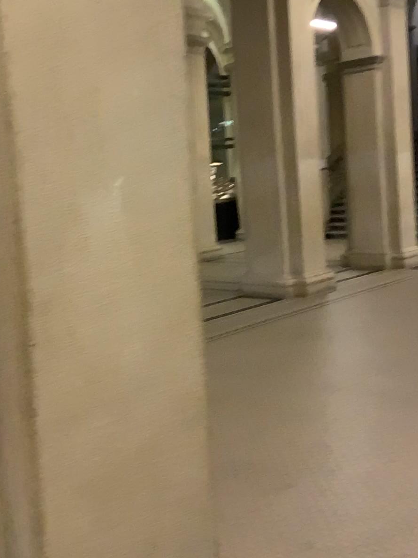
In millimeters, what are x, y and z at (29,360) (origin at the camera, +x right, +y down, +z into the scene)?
(-363, 163, 1517)

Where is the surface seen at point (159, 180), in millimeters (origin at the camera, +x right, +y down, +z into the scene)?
(-117, -233, 1756)

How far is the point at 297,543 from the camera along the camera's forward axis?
323cm

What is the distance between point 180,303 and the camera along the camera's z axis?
1836mm

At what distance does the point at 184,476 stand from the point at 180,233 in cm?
59

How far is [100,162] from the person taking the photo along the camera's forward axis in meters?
1.61

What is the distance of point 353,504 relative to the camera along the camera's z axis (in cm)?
356

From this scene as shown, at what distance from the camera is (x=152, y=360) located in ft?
5.82

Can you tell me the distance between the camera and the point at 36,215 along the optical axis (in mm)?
1493

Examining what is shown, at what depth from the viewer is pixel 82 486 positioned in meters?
1.62

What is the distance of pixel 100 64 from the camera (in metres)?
1.59

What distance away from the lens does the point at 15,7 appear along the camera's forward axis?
142 centimetres

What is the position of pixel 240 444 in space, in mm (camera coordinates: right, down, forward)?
(176, 926, 4308)
